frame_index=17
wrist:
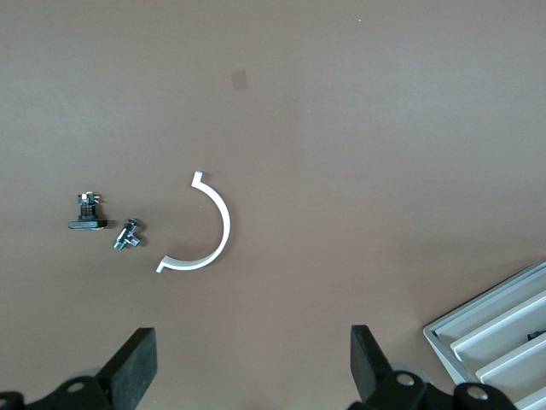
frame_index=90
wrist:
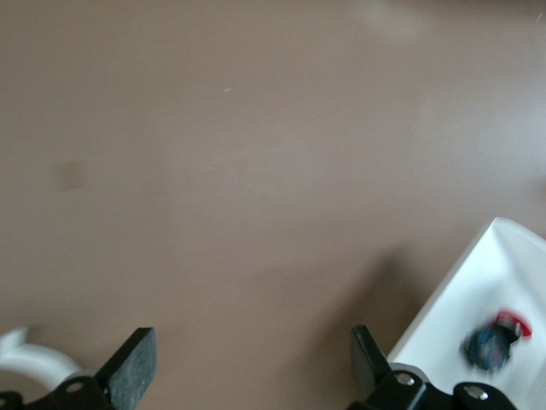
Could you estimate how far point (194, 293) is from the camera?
40.4 cm
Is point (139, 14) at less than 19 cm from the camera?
no
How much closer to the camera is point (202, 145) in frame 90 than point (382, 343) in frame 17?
21.7 cm
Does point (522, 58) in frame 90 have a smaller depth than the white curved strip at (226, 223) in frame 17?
no
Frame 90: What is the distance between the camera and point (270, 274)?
44.6 cm
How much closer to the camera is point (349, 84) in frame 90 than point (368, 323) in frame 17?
11.0 cm
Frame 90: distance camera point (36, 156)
34.8 cm
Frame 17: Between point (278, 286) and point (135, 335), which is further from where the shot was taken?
point (278, 286)
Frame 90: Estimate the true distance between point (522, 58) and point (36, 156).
90.1 cm
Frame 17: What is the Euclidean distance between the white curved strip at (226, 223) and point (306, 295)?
19.9 cm
